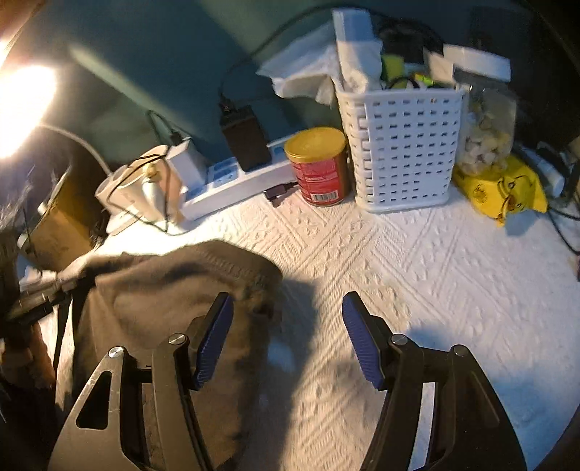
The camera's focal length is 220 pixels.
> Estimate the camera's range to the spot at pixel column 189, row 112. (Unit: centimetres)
21.2 centimetres
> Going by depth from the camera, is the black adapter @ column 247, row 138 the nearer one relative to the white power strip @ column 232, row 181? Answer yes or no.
Yes
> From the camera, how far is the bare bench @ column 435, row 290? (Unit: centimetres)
13.6 centimetres
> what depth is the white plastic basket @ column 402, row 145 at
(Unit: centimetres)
13.7 centimetres
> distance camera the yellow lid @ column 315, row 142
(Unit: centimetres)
18.8 centimetres
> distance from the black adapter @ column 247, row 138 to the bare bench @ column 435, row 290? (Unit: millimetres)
222 millimetres
